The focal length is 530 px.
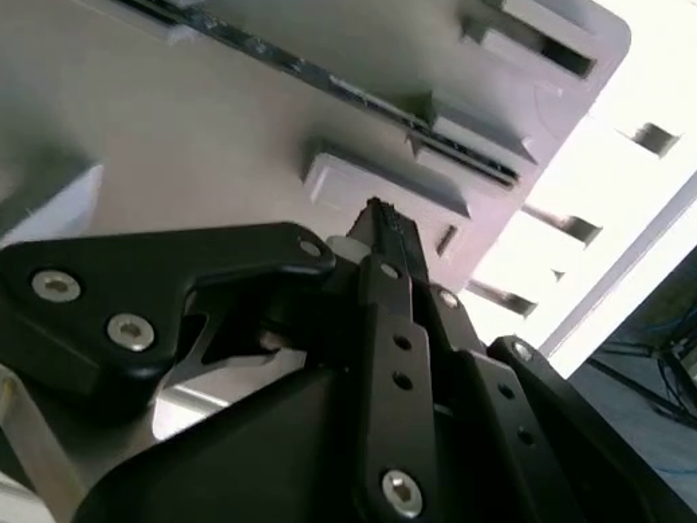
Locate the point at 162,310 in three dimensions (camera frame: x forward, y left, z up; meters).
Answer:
(0.081, 0.028, -0.008)

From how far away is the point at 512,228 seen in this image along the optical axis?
0.664ft

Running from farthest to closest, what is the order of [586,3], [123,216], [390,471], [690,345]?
[690,345], [123,216], [586,3], [390,471]

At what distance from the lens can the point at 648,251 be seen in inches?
8.05

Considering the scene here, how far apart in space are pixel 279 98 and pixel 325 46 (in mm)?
22

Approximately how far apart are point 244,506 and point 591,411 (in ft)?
0.262

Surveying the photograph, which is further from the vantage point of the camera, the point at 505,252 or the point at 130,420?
the point at 505,252

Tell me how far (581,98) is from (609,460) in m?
0.119

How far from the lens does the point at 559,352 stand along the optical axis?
0.760 feet

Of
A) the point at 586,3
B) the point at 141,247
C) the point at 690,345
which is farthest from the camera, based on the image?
the point at 690,345

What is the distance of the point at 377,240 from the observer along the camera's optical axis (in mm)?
143

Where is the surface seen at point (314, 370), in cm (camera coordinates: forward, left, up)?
(9.2, 0.6, -1.9)

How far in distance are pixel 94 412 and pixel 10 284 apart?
0.069ft

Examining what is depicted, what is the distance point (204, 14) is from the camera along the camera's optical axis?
0.151 metres

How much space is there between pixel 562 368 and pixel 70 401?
213 millimetres

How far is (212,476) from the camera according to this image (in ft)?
0.209

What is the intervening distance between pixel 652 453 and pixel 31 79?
1.709m

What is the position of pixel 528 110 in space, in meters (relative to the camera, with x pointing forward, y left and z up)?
(0.172, -0.058, 0.049)

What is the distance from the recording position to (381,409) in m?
0.077

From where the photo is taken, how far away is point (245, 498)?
0.208 ft

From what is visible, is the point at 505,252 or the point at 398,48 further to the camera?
the point at 505,252

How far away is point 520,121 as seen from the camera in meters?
0.174

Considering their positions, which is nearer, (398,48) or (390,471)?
(390,471)
